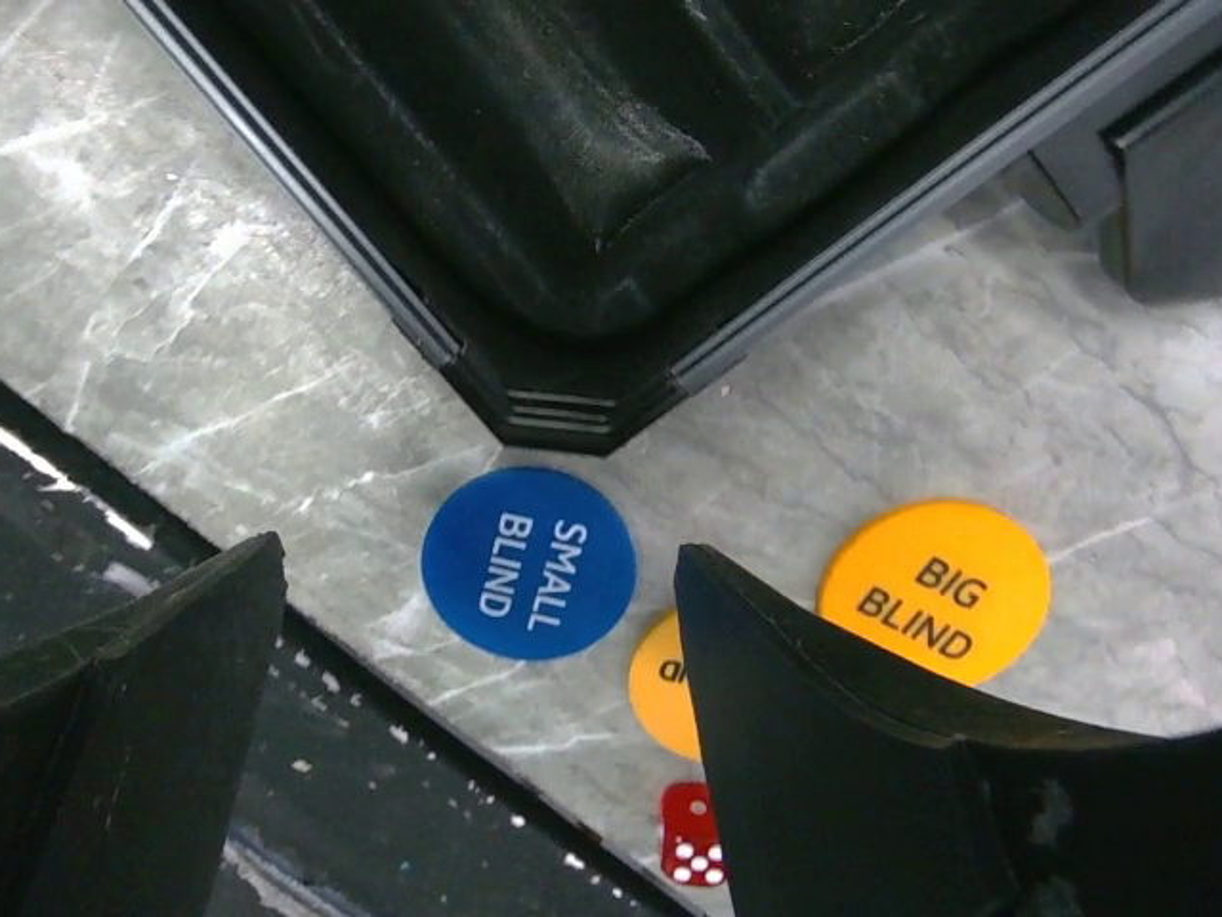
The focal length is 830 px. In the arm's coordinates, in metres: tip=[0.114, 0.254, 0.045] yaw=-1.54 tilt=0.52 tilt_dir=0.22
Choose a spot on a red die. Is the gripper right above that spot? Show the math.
Red die: pixel (692, 851)
Spot straight below the gripper: (499, 483)
Offset right in the image: about 0.048 m
Offset up in the image: about -0.091 m
Image right, in the arm's axes = (cos(yaw), sin(yaw)) = (cos(-1.54), sin(-1.54)) = (0.031, -1.000)
Image up, in the arm's axes = (-sin(yaw), cos(yaw)) = (1.000, 0.031)
Move = offset right * image right + offset up * image up = 0.048 * (0.031, -1.000) + (-0.091) * (1.000, 0.031) = (-0.090, -0.051) m
New position = tip + move = (0.114, 0.254) + (-0.090, -0.051) = (0.024, 0.203) m
Distance to move = sqrt((-0.090)^2 + (-0.051)^2) = 0.103 m
Lined up (within 0.02 m)? 0.103 >= 0.02, so no
